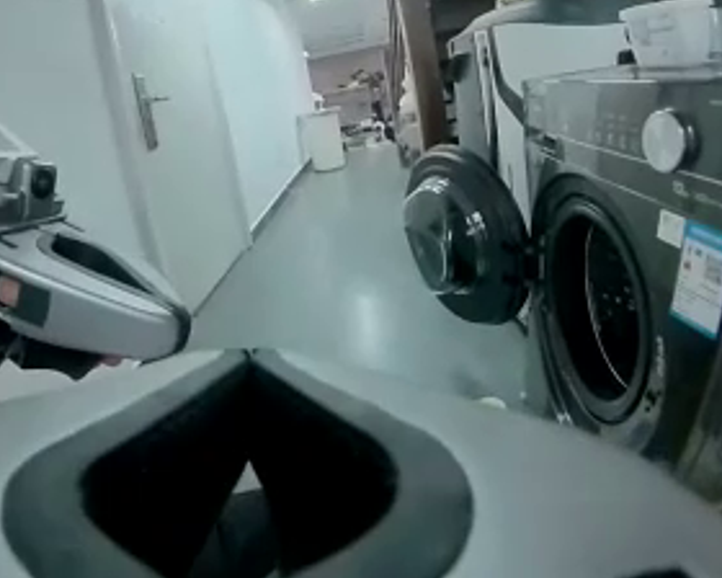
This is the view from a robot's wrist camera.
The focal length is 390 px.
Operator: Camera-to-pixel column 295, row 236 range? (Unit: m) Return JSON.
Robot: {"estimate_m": 2.605}
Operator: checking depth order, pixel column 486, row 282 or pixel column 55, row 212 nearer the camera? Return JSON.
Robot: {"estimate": "pixel column 55, row 212"}
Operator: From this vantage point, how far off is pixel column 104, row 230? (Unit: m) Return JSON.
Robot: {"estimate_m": 1.115}
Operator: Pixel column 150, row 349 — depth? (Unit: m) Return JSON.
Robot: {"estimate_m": 0.154}
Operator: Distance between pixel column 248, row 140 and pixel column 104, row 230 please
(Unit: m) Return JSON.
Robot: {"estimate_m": 1.715}
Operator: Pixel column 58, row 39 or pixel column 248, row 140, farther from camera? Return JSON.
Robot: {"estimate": "pixel column 248, row 140"}
